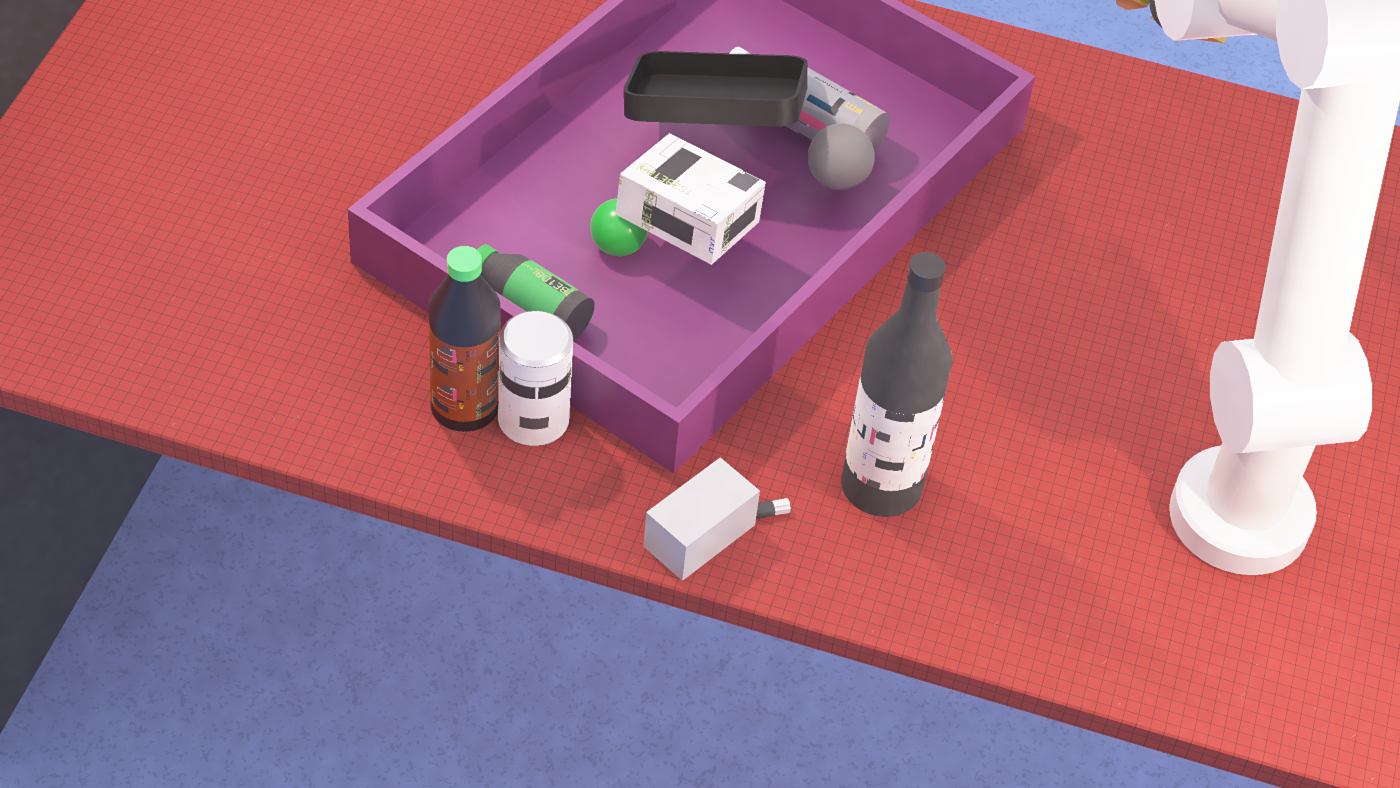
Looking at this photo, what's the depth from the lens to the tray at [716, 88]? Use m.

2.5 m

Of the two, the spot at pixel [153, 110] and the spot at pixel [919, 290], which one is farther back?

the spot at pixel [153, 110]

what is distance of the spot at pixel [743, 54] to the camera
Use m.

2.5 m

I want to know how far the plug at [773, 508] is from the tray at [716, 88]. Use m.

0.5 m

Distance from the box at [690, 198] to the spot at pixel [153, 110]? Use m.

0.6 m

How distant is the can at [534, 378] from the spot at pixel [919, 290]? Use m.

0.4 m

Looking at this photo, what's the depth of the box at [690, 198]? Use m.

2.4 m

